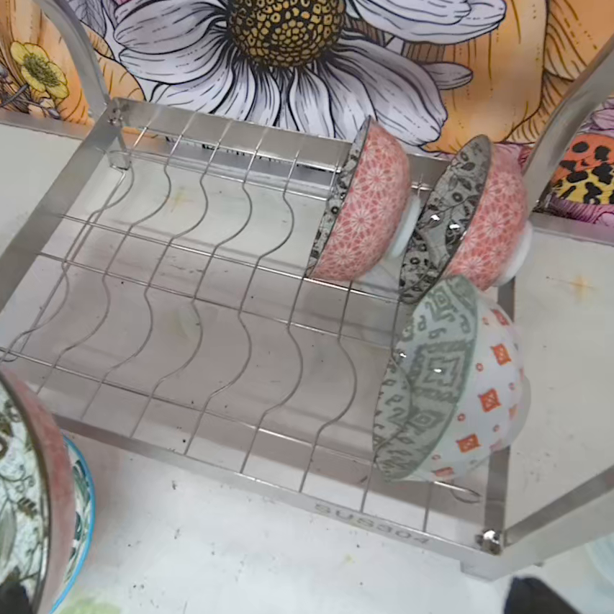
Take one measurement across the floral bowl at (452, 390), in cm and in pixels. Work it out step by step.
Actual size ≈ 11.2 cm
Edge pixels: (451, 277), (451, 478)
Apparent size = 478 − 277 = 201 px
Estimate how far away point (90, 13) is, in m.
0.457
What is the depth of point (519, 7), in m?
0.355
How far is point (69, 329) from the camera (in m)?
0.409
